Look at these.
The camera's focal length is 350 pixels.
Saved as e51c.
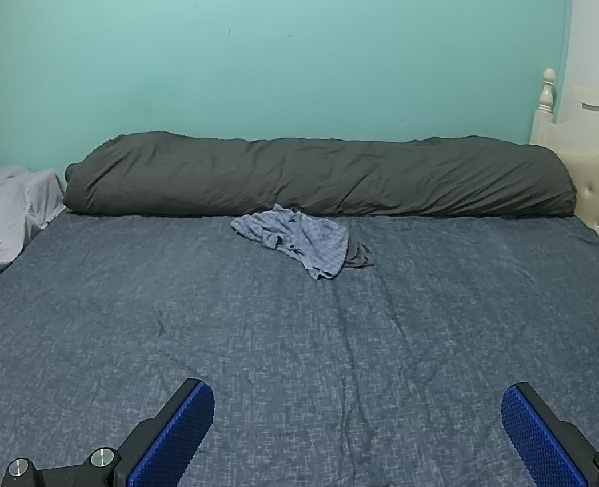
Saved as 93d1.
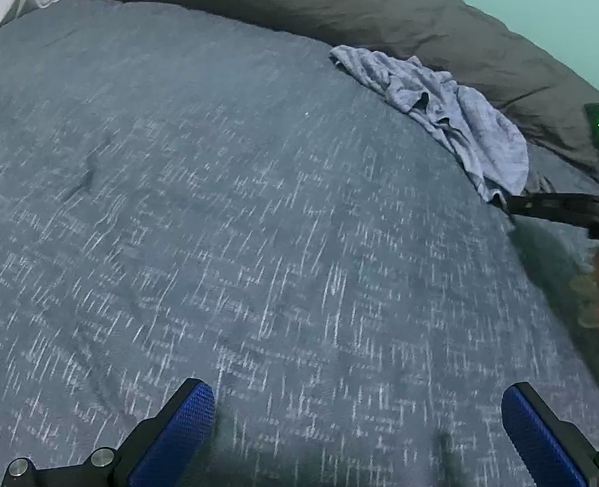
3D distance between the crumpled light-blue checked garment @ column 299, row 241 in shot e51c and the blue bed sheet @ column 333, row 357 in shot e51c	37.0 cm
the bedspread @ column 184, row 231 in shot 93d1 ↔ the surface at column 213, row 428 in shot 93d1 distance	10.9 cm
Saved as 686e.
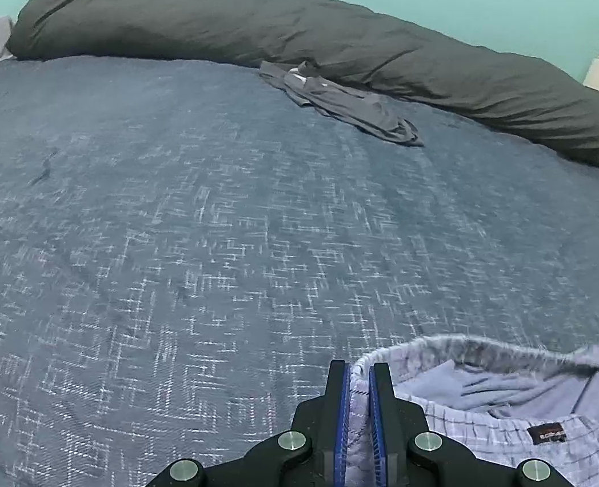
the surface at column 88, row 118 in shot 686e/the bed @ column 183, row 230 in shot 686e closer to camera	The bed @ column 183, row 230 in shot 686e
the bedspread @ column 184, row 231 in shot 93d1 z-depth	19.4 cm
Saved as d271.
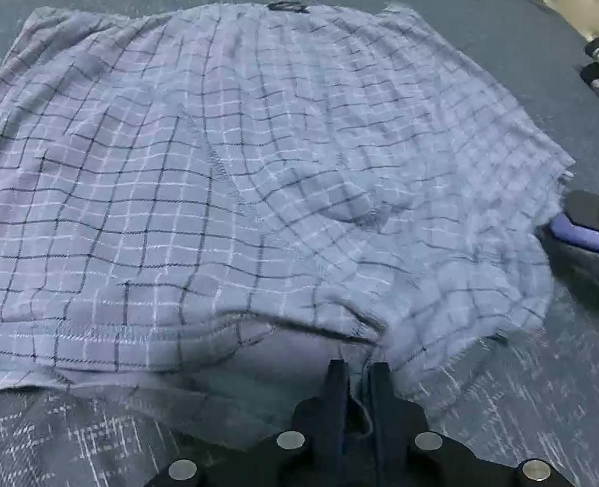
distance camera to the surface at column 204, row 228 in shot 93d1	20.0 cm
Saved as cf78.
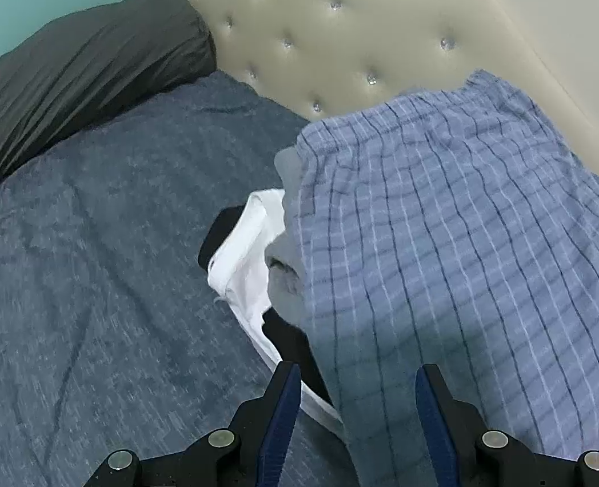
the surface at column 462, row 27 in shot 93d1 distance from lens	51.7 cm
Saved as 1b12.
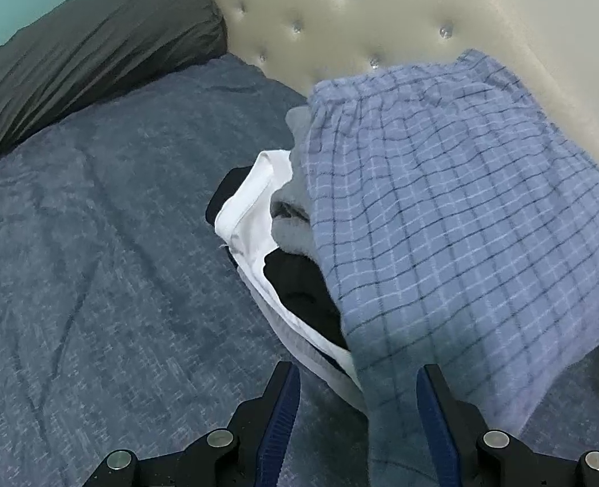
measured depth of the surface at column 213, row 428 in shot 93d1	12.6 cm
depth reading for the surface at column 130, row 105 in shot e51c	122.4 cm
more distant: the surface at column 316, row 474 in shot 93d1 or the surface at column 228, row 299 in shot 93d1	The surface at column 228, row 299 in shot 93d1
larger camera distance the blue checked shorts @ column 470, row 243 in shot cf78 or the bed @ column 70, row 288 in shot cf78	The bed
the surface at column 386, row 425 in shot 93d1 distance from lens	14.3 cm
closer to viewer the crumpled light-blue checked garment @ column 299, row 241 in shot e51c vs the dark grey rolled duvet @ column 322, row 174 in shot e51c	The crumpled light-blue checked garment
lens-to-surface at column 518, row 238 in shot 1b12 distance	14.7 cm
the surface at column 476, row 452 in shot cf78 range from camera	6.4 cm
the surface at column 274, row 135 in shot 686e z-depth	41.8 cm
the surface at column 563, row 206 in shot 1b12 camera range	15.2 cm
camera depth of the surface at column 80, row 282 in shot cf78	41.2 cm
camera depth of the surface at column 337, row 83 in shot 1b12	23.3 cm
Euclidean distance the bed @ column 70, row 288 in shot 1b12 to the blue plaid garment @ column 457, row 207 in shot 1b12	44.5 cm
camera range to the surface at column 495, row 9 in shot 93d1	66.4 cm
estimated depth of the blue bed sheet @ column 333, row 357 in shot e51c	58.5 cm
